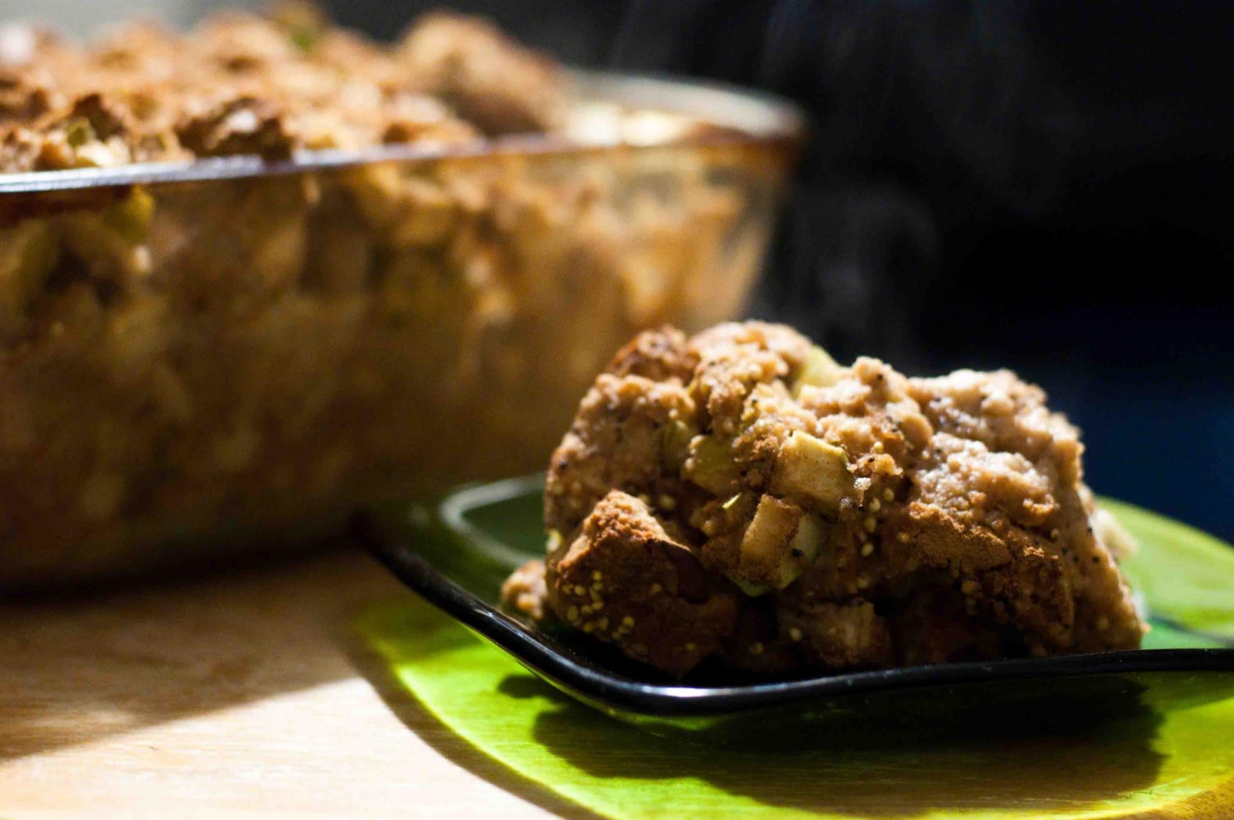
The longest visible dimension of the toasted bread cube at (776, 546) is 1.6 centimeters.
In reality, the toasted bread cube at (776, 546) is 1.1 centimeters wide.
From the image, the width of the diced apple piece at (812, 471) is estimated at 1.3 centimeters.
